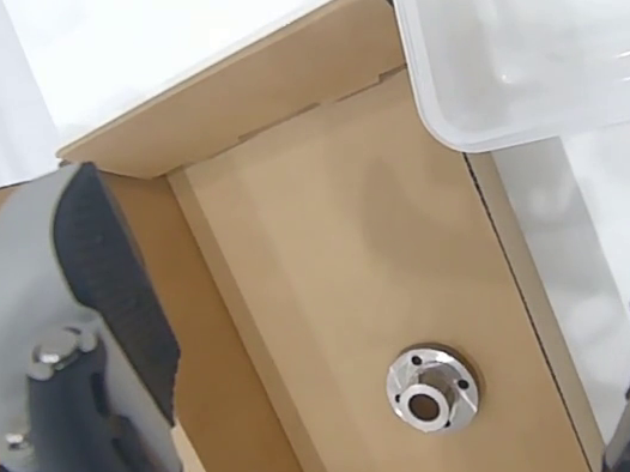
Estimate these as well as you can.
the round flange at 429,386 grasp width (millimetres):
53
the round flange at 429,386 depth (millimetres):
312
